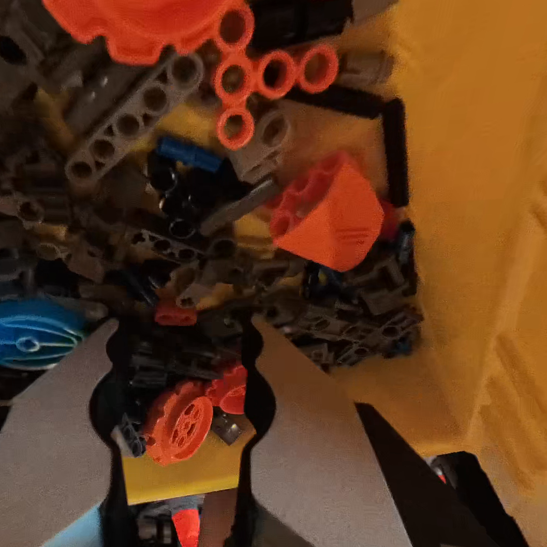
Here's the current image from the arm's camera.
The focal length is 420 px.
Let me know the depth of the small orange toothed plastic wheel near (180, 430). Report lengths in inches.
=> 6.6 inches
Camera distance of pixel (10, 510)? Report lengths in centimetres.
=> 5.6 centimetres
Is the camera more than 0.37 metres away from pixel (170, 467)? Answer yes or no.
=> no
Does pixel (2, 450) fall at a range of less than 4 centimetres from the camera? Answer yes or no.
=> no
